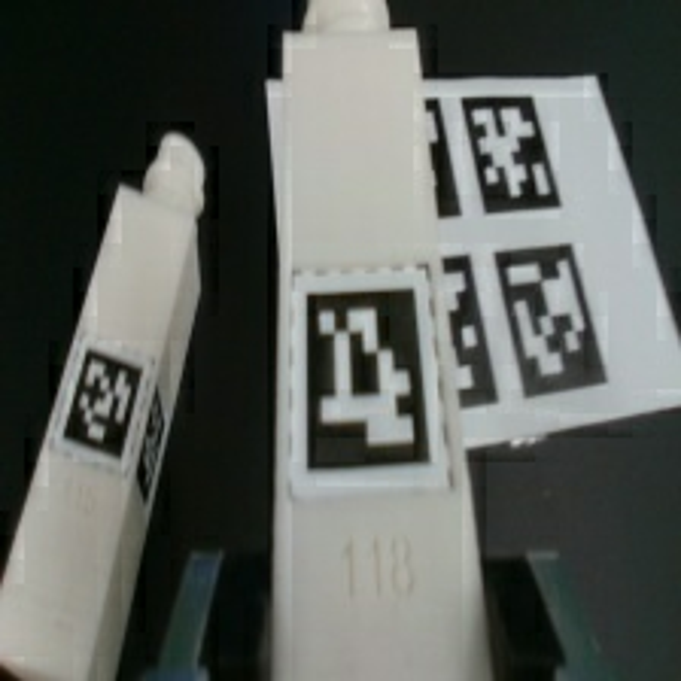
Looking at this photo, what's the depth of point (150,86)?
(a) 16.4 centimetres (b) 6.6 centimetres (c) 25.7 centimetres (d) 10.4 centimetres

c

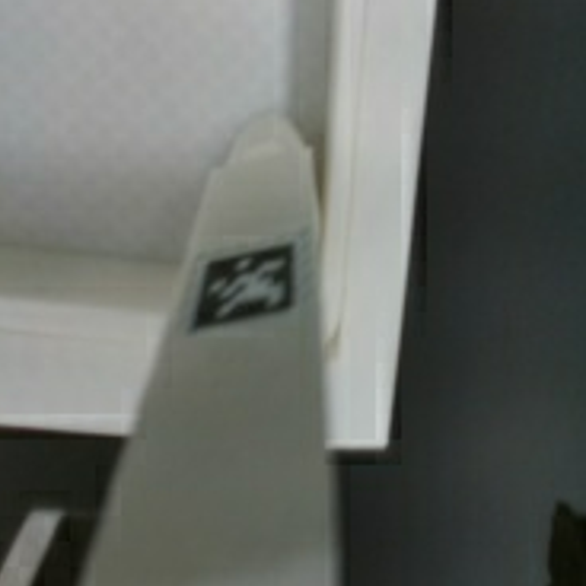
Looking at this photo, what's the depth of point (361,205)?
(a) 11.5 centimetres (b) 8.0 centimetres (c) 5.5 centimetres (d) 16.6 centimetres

d

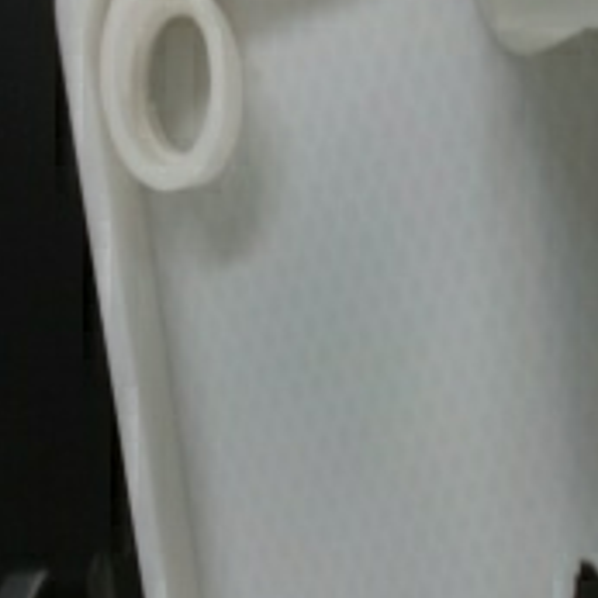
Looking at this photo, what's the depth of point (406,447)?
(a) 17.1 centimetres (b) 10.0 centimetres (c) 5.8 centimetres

a

